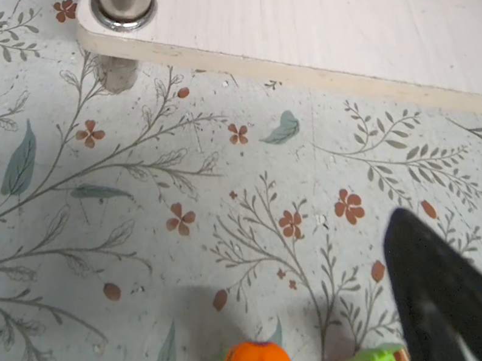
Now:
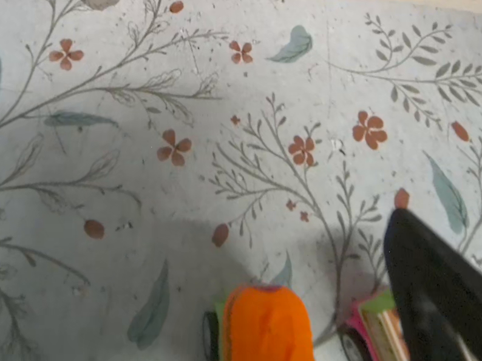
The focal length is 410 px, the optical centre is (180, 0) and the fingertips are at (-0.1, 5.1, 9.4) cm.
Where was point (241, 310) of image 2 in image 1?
out of view
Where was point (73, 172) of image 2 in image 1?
[94, 239]
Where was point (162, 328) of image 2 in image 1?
out of view
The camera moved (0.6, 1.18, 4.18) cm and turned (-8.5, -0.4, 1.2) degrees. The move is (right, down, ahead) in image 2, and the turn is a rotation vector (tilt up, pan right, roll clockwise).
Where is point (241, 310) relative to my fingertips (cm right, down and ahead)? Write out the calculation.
Same point in image 1: out of view, so can't triangulate
Estimated depth ≈ 12.4 cm
Right of the camera ≈ 1.8 cm
Down from the camera ≈ 8.8 cm
From the fingertips = (right, down, depth) − fingertips = (1.8, 8.8, 12.4) − (-0.1, 5.1, 9.4) = (1.9, 3.7, 3.0) cm
Would closing now pinch that exact spot? no
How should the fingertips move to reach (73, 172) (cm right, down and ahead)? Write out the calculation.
Same point in image 1: (94, 239)
Lens distortion: small
With the camera's turn undone = (94, 239) rotated by (8.5, 0.4, -1.2) degrees = (107, 165)
Shift in x = 107 − 73 = 34 px
Pixels from centre = 107 − 180 = -73 px
Depth = (focal length × move right − pixels from centre × move ahead) ÷ shift = (410 × 0.6 − (-73) × 4.18) ÷ 34 = (246 − (-305.14)) ÷ 34 = 551.14 ÷ 34 = 16.2 cm
Right of the camera ≈ -4.3 cm
Down from the camera ≈ 6.4 cm
From the fingertips = (right, down, depth) − fingertips = (-4.3, 6.4, 16.2) − (-0.1, 5.1, 9.4) = (-4.2, 1.3, 6.8) cm
Would closing now pinch that exact spot? no
